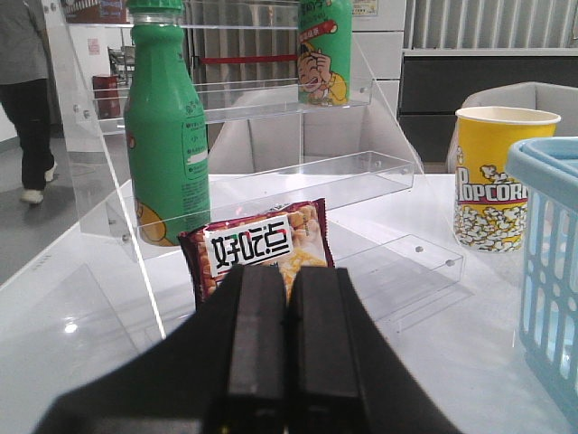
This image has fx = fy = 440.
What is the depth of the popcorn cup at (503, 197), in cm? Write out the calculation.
Actual size: about 19.7 cm
Edges: (501, 252), (508, 106)
Apparent size = sqrt((508 - 501)^2 + (252 - 106)^2) = 146 px
Distance = focal length * actual size / apparent size = 440 * 19.7 / 146 = 59.4 cm
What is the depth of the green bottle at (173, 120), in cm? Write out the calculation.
Actual size: about 6.4 cm
Edges: (125, 125), (205, 118)
Apparent size = sqrt((205 - 125)^2 + (125 - 118)^2) = 80 px
Distance = focal length * actual size / apparent size = 440 * 6.4 / 80 = 35.2 cm
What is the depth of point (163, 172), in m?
0.364
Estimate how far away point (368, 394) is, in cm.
6.8
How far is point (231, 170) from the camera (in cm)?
107.8
